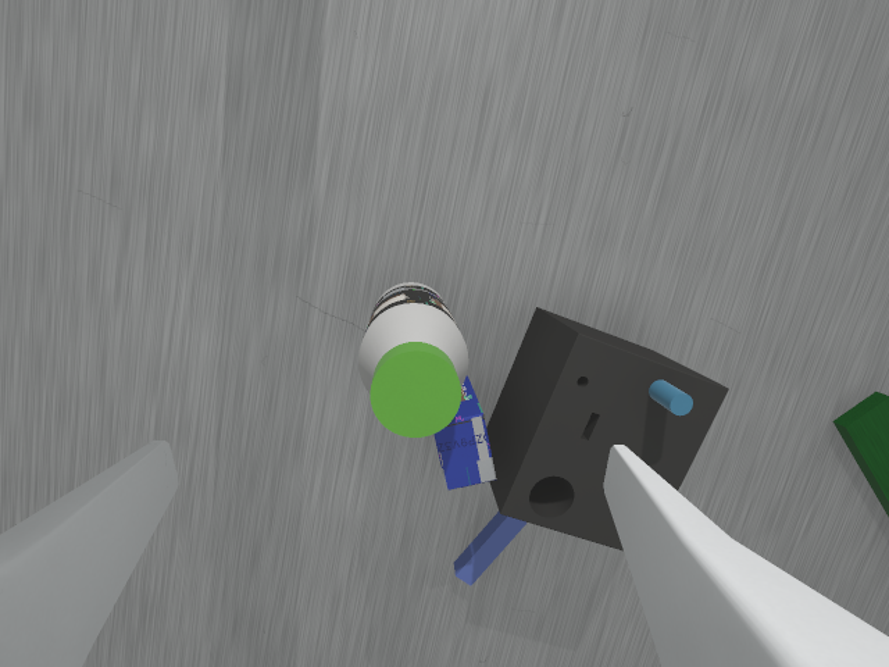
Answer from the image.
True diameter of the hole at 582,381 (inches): 0.2
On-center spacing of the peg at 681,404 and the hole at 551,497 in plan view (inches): 2.8
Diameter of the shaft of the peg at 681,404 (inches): 0.4
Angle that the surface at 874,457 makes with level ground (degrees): 1
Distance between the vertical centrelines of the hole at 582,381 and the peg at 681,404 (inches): 1.5
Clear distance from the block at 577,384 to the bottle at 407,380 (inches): 1.7
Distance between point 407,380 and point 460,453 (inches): 3.7
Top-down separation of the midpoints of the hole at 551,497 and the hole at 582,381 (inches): 2.3
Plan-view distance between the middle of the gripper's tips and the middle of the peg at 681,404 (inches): 4.8
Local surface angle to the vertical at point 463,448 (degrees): 90
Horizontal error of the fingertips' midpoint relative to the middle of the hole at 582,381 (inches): 3.4
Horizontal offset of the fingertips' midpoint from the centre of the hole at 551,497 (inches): 4.1
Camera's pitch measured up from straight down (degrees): 13
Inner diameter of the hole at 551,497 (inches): 0.9
